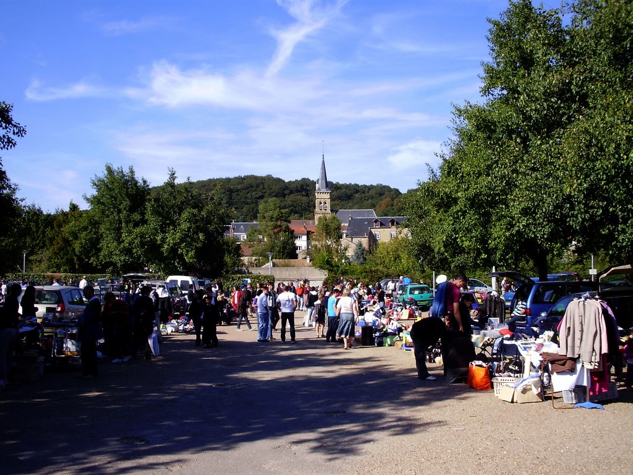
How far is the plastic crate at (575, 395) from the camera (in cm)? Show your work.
Edge pixels: (562, 399), (586, 393)
Real span ≈ 37.0 cm
Span in pixels = √((586 - 562)² + (399 - 393)²) = 25 px
Focal length ≈ 620 px
Distance = focal length × real span / span in pixels = 620 × 37.0 / 25 = 917.6 cm
